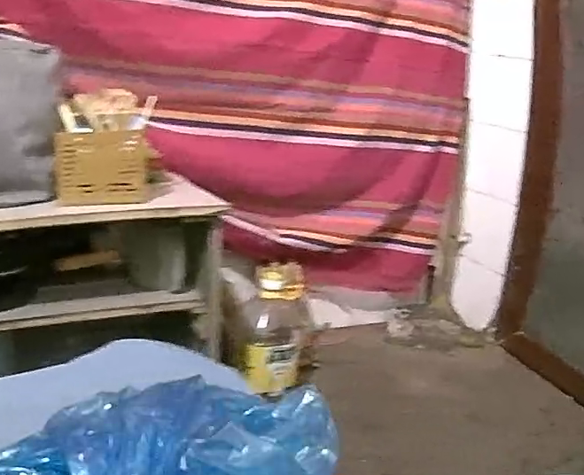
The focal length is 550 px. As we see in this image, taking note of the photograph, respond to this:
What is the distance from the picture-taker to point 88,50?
116.2 cm

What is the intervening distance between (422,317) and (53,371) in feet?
5.114

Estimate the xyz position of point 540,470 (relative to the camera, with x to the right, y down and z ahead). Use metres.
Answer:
(0.671, 0.532, 1.212)

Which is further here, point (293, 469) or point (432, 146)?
point (432, 146)

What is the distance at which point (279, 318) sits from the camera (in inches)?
52.17

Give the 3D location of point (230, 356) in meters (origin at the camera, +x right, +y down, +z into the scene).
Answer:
(-0.153, 0.301, 1.352)

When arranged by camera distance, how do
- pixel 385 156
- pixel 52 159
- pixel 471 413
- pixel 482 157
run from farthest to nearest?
pixel 482 157 > pixel 385 156 > pixel 471 413 > pixel 52 159

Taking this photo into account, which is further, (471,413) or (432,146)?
(432,146)

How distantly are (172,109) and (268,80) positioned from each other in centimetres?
26.5

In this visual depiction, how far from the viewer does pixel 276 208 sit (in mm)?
1506

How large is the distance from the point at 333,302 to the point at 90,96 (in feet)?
3.228

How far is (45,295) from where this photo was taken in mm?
971

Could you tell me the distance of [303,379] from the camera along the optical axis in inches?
58.55

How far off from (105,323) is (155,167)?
1.214 ft

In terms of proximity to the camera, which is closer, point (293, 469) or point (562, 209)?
point (293, 469)

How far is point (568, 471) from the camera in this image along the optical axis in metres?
1.211

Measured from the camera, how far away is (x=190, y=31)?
49.62 inches

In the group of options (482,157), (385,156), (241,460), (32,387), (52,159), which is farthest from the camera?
(482,157)

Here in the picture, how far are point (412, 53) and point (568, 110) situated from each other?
527 mm

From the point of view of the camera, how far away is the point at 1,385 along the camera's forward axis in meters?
0.431

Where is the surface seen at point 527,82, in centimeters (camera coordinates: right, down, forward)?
(80.8, -54.7, 167.2)

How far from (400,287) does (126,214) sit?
114.7cm

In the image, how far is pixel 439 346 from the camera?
1794 millimetres
